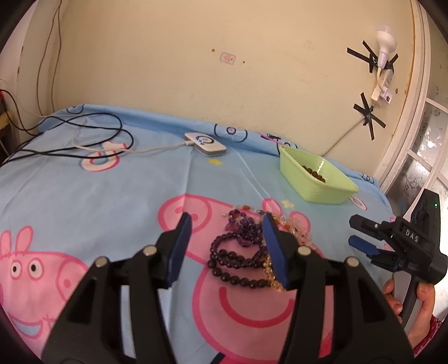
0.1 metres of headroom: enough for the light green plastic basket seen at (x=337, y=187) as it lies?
yep

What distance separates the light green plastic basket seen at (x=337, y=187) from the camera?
I'd say 0.274 metres.

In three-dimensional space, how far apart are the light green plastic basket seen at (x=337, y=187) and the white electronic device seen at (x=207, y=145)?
0.275 metres

